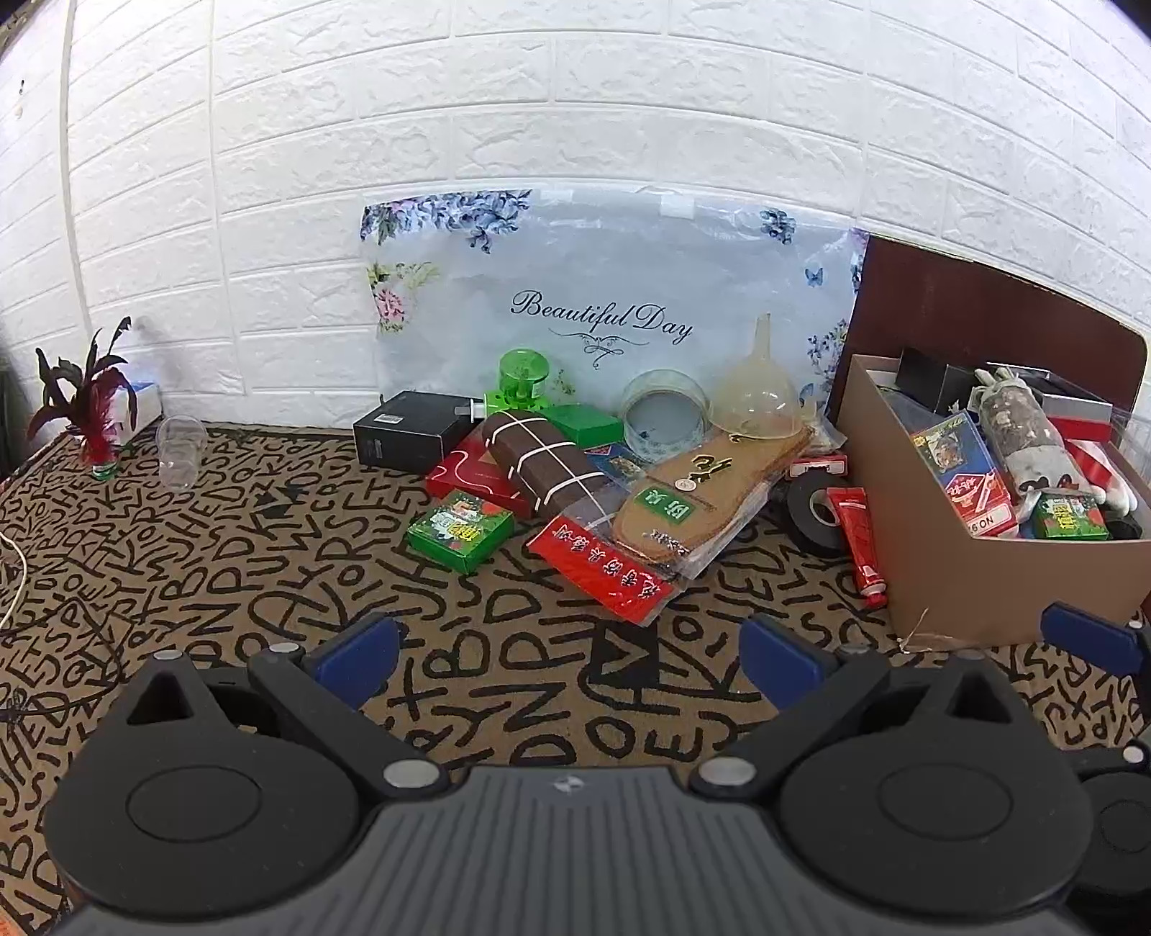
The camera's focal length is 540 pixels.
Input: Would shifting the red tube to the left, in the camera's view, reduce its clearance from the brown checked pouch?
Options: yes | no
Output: yes
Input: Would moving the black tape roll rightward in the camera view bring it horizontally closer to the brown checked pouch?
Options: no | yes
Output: no
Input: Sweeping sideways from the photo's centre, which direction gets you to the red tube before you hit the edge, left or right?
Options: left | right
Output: right
